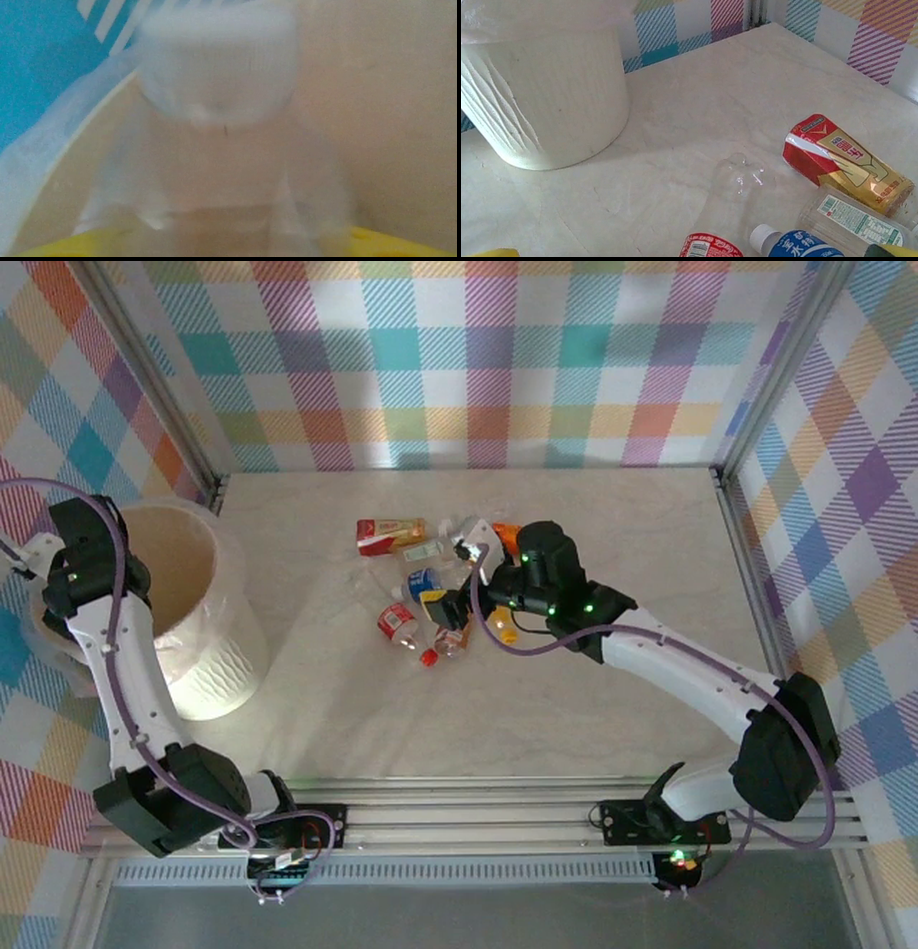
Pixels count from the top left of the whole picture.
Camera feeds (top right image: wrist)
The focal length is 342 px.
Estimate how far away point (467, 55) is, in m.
0.33
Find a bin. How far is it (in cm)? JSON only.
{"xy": [535, 92], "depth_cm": 38.3}
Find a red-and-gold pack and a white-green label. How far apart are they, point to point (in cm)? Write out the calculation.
Red-and-gold pack: at (847, 166), depth ≈ 37.4 cm
White-green label: at (856, 222), depth ≈ 32.9 cm
Difference in the image plane ≈ 5.2 cm
Depth difference = 37.4 - 32.9 = 4.5 cm
Total distance = √(difference in the image plane² + depth difference²) = √(5.2² + 4.5²) = 6.9 cm
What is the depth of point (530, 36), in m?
0.34
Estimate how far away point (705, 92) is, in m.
0.59
